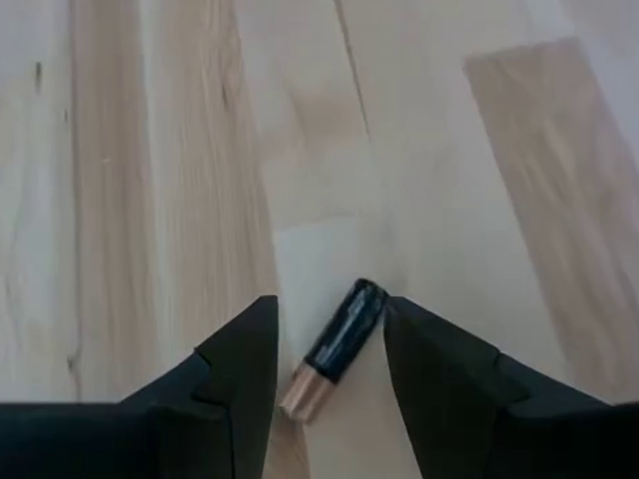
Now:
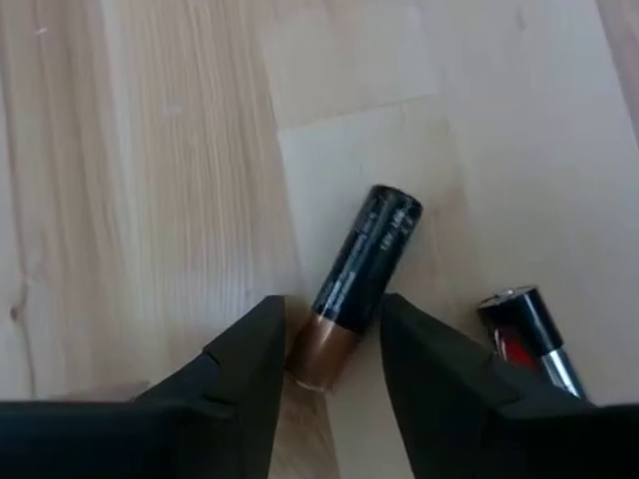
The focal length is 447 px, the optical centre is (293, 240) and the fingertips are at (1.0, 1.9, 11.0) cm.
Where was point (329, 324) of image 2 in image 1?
[315, 372]
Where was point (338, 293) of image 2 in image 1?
[324, 353]
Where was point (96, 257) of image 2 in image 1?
[136, 322]
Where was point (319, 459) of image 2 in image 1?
out of view
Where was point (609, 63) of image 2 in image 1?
[504, 192]
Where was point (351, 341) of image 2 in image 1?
[329, 388]
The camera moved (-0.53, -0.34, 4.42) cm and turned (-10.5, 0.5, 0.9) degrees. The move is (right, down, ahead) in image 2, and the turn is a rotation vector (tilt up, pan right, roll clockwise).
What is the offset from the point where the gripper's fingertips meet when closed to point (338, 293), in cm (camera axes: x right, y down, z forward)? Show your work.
Same point in image 1: (324, 353)
Lens distortion: small
Corrected for the turn = (324, 353) rotated by (10.5, -0.5, -0.9) degrees = (320, 268)
Shift in y = 268 - 293 = -25 px
Pixels from centre = 268 - 240 = 28 px
Depth = (focal length * move down - pixels from centre * move ahead) / shift = (447 * (-0.34) - 28 * 4.42) / (-25) = (-151.98 - 123.76) / (-25) = -275.74 / (-25) = 11.0 cm
Right of the camera = (x - centre x) * depth / focal length = (338 - 293) * 11.0 / 447 = 1.1 cm
Down from the camera = (y - centre y) * depth / focal length = (293 - 240) * 11.0 / 447 = 1.3 cm
Offset = (right, down, depth) - fingertips = (1.1, 1.3, 11.0) - (1.0, 1.9, 11.0) = (0.1, -0.6, 0.0) cm
Between the fingers? yes
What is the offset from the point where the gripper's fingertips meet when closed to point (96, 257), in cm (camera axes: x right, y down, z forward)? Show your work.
Same point in image 1: (136, 322)
Lens distortion: small
Corrected for the turn = (136, 322) rotated by (10.5, -0.5, -0.9) degrees = (135, 242)
Shift in x = 135 - 96 = 39 px
Pixels from centre = 135 - 293 = -158 px
Depth = (focal length * move right - pixels from centre * move ahead) / shift = (447 * (-0.53) - (-158) * 4.42) / 39 = (-236.91 - (-698.36)) / 39 = 461.45 / 39 = 11.8 cm
Right of the camera = (x - centre x) * depth / focal length = (96 - 293) * 11.8 / 447 = -5.2 cm
Down from the camera = (y - centre y) * depth / focal length = (257 - 240) * 11.8 / 447 = 0.4 cm
Offset = (right, down, depth) - fingertips = (-5.2, 0.4, 11.8) - (1.0, 1.9, 11.0) = (-6.2, -1.5, 0.8) cm
Between the fingers? no
